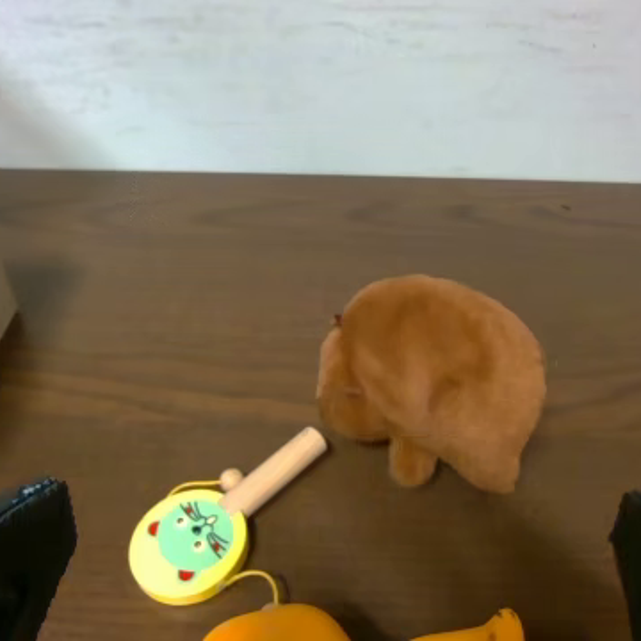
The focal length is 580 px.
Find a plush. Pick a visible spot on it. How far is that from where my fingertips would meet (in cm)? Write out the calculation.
Where the fingertips would meet: at (337, 530), depth ≈ 9.5 cm
Plush: at (433, 367), depth ≈ 24.6 cm
Ahead = object depth - fingertip depth = 24.6 - 9.5 = 15.1 cm
Right of the fingertips ≈ 4.1 cm
Down from the fingertips ≈ -1.4 cm
Straight-line distance = √(ahead² + right² + down²) = √(15.1² + 4.1² + (-1.4)²) = 15.7 cm
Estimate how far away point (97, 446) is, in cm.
29.8
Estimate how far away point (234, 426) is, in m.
0.309
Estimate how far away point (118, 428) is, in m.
0.308
